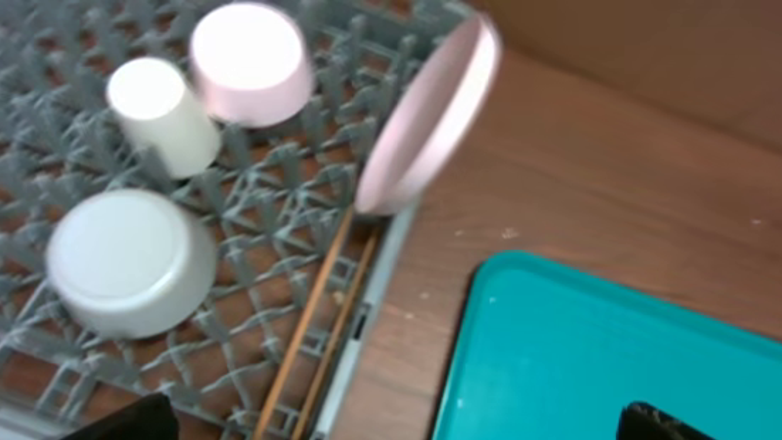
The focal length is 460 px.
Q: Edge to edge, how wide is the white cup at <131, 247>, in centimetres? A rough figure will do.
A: approximately 11 centimetres
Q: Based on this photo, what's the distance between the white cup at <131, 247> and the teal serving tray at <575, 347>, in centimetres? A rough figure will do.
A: approximately 41 centimetres
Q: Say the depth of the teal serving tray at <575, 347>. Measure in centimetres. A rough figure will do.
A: approximately 46 centimetres
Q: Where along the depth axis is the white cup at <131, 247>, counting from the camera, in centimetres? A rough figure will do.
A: approximately 33 centimetres
